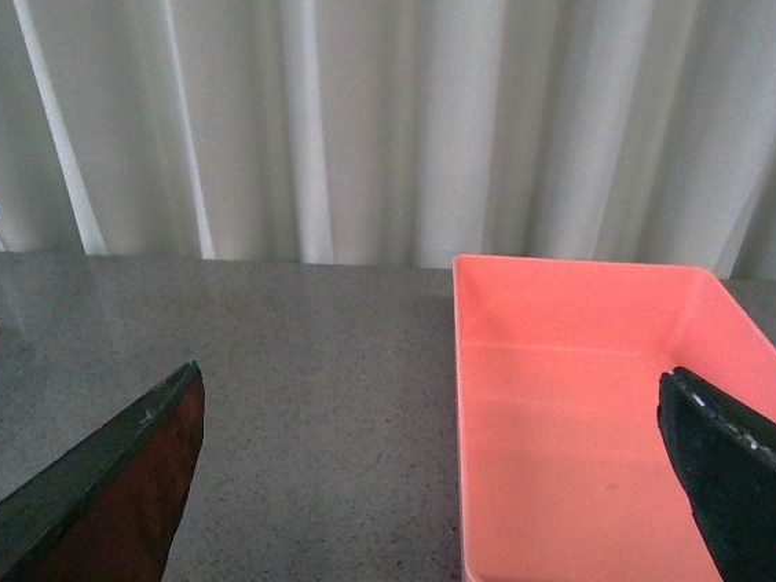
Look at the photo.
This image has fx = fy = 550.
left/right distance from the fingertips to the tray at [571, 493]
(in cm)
It's 13.8 centimeters to the right.

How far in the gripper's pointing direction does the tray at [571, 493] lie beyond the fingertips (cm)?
Roughly 19.2 centimeters ahead of the tips.

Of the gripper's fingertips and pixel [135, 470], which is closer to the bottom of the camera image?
Pixel [135, 470] is nearer the bottom of the camera image than the gripper's fingertips.

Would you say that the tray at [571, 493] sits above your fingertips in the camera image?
No.

